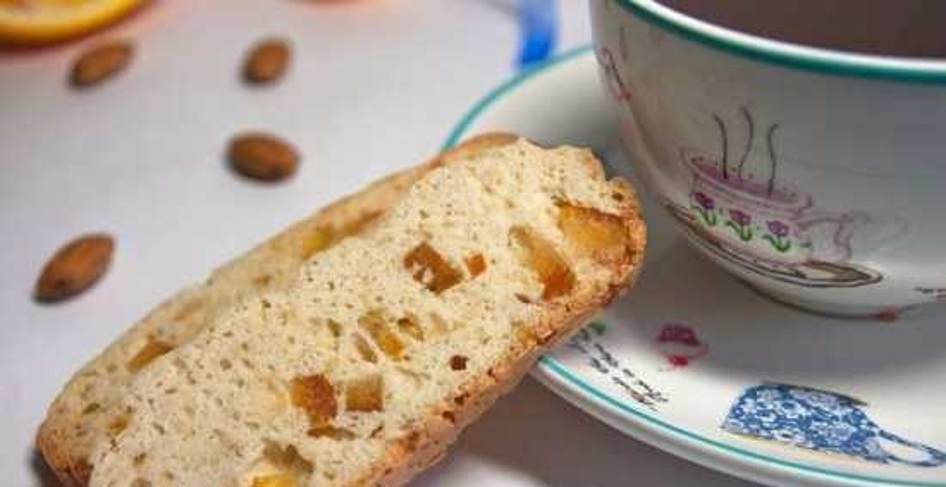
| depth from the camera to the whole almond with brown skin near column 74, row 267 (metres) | 0.37 |
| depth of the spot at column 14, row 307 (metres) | 0.37 |
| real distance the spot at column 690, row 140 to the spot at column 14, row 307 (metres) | 0.16 |
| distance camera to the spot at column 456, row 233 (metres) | 0.32 |
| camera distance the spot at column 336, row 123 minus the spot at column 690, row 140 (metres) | 0.13 |
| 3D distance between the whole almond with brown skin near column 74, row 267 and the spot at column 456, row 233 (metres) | 0.10 |
